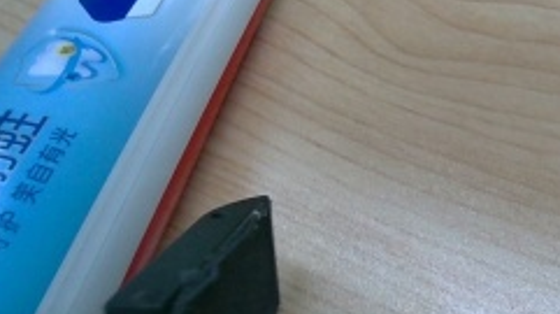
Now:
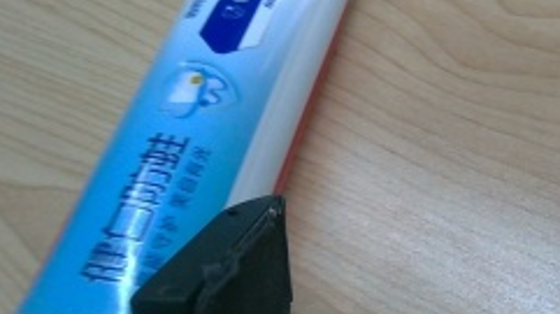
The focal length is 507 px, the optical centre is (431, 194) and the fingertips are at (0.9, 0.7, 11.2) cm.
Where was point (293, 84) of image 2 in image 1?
[198, 64]
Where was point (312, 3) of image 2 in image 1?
out of view
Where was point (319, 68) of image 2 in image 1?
[233, 50]
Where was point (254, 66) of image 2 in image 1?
[144, 38]
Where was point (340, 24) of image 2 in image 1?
[263, 4]
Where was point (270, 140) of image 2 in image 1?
[164, 126]
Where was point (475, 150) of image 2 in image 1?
[414, 142]
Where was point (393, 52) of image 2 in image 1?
[325, 37]
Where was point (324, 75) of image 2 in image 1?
[242, 60]
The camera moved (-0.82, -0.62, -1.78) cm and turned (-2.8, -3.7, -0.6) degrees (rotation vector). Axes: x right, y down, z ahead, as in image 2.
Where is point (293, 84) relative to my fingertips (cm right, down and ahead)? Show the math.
Match in image 1: (198, 64)
Lens distortion: small
Corrected for the turn = (198, 64) rotated by (2.8, 3.7, 0.6) degrees = (235, 39)
Disparity in x = 235 - 293 = -58 px
Pixels from centre = 235 - 431 = -196 px
Depth = (focal length * move right - pixels from centre * move ahead) / disparity = (507 * (-0.82) - (-196) * (-1.78)) / (-58) = (-415.74 - 348.88) / (-58) = -764.62 / (-58) = 13.2 cm
Right of the camera = (x - centre x) * depth / focal length = (293 - 431) * 13.2 / 507 = -3.6 cm
Down from the camera = (y - centre y) * depth / focal length = (84 - 194) * 13.2 / 507 = -2.9 cm
Offset = (right, down, depth) - fingertips = (-3.6, -2.9, 13.2) - (0.9, 0.7, 11.2) = (-4.5, -3.6, 2.0) cm
Between the fingers? no
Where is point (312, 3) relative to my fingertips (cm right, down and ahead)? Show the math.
Match in image 1: out of view, so can't triangulate
Depth ≈ 13.5 cm
Right of the camera = (x - centre x) * depth / focal length = (312 - 431) * 13.5 / 507 = -3.2 cm
Down from the camera = (y - centre y) * depth / focal length = (3 - 194) * 13.5 / 507 = -5.1 cm
Offset = (right, down, depth) - fingertips = (-3.2, -5.1, 13.5) - (0.9, 0.7, 11.2) = (-4.1, -5.8, 2.3) cm
Between the fingers? no
